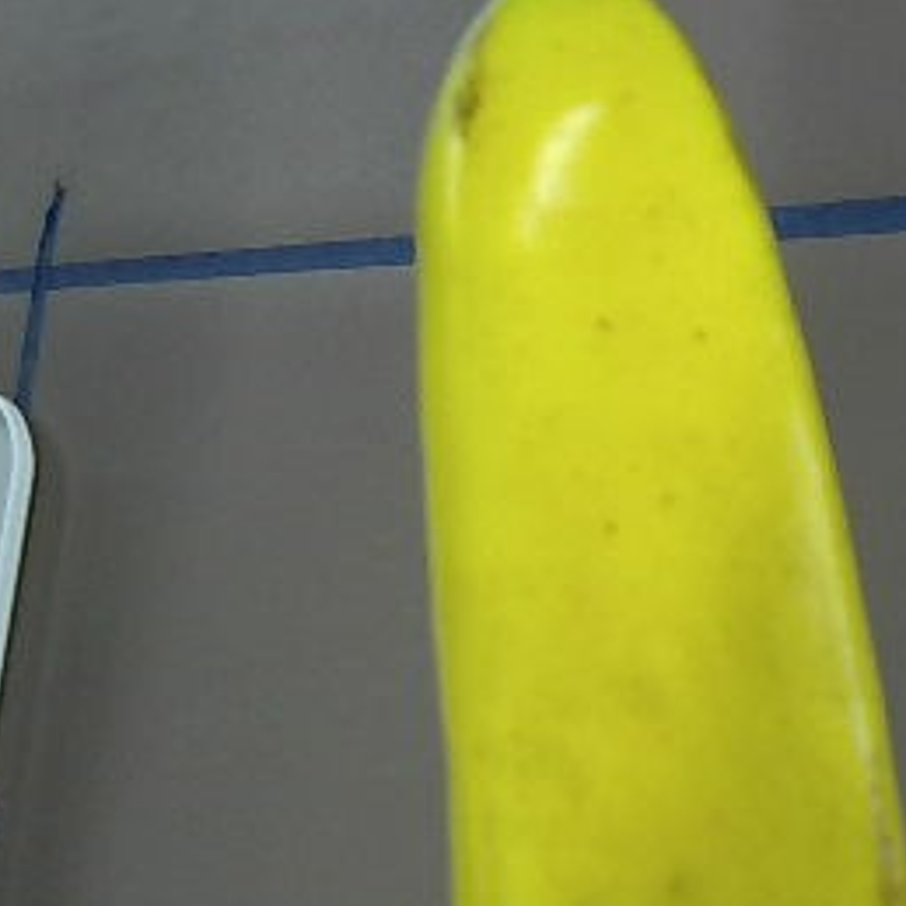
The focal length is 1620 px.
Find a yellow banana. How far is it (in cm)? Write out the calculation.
Position in the image: (683, 876)
Edge pixels: (443, 669), (869, 636)
Span in the image = sqrt((869 - 443)**2 + (669 - 636)**2) = 427 px
Real span ~ 3.3 cm
Depth = focal length * real span / span in the image = 1620 * 3.3 / 427 = 12.5 cm
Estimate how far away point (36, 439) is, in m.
0.636
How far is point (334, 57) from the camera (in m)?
0.578
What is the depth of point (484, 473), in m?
0.127
